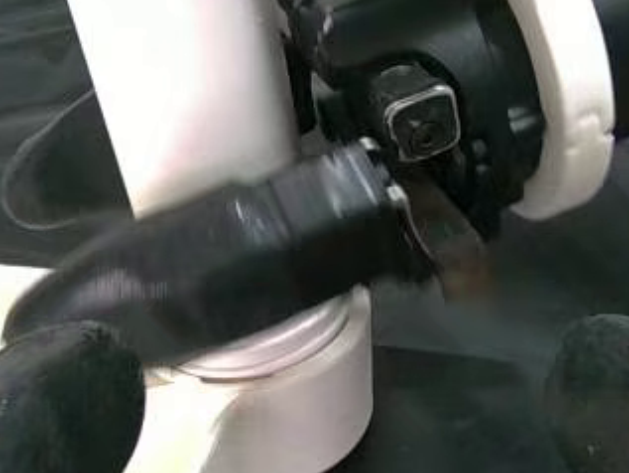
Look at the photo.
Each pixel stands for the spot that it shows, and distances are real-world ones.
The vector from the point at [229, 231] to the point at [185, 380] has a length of 5 centimetres.
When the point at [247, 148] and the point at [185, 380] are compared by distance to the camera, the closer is the point at [247, 148].
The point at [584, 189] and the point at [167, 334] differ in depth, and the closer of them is the point at [167, 334].
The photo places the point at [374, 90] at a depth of 13 centimetres.
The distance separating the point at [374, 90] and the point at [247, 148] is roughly 2 centimetres.
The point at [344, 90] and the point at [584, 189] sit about 5 centimetres from each other.
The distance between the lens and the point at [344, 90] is 14 centimetres.
